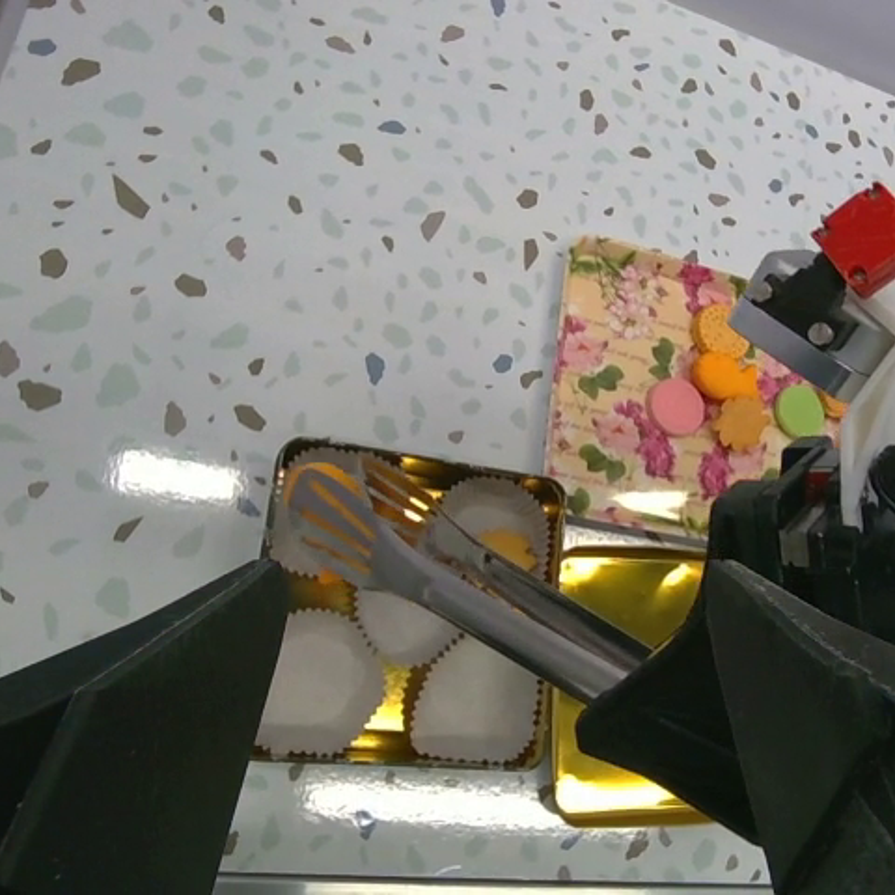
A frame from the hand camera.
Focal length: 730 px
As viewed by the camera, the gold tin at pixel 640,588 sits, relative to the gripper fingers, on the right.
The sideways direction that takes the gripper toward the floral tray at pixel 631,299 is right.
The gripper backs away from the orange cookie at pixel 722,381 by moving to the left.
The gold tin at pixel 640,588 is the target; the vertical direction the orange cookie needs to travel in the image is down.
In this shot, the vertical image direction of the gold tin at pixel 640,588 with respect to the floral tray at pixel 631,299 is down.
